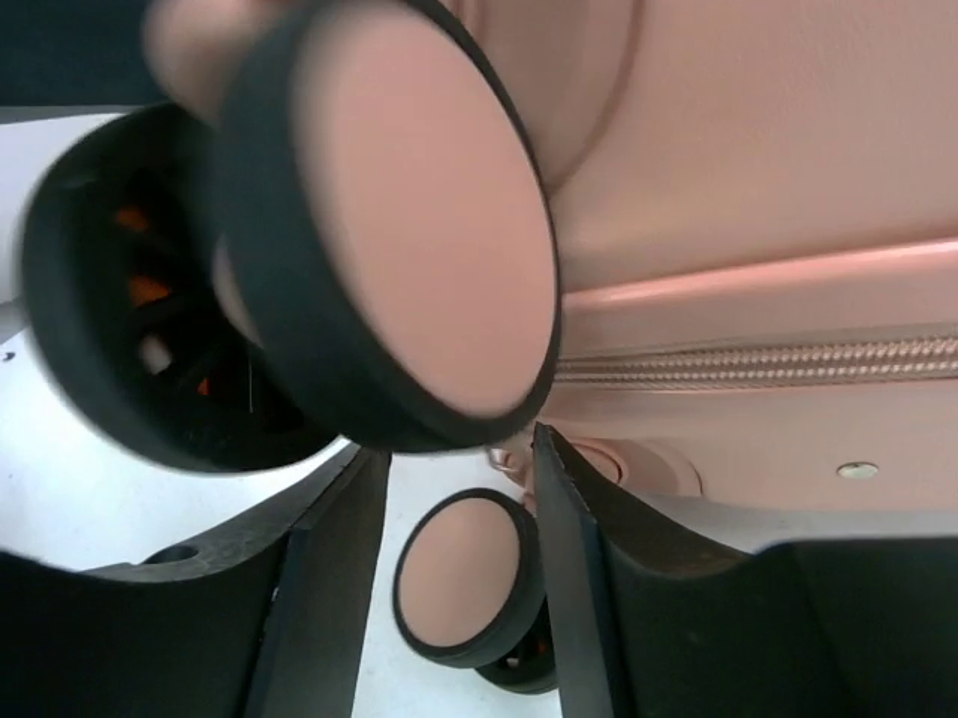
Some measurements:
Query: With +z pointing forward from the camera, does the zip @ x=883, y=362 have the greater z coordinate compared with the wheel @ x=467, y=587?
a) no
b) yes
Result: a
Query: If the arms must not cross, with one working from the image's left and the other from its right, which object goes to the left arm, the zip @ x=883, y=362 or the wheel?
a) the zip
b) the wheel
Result: b
Query: Sideways bump of the zip @ x=883, y=362 with the gripper: leading edge is right or left, camera view?
a) right
b) left
Result: a
Query: With +z pointing forward from the camera, does the zip @ x=883, y=362 have the lesser z coordinate compared with the wheel?
a) no
b) yes
Result: b
Query: Treating the picture as a map oriented with south at the top, which is further south: the wheel or the zip @ x=883, y=362?
a) the wheel
b) the zip
Result: b
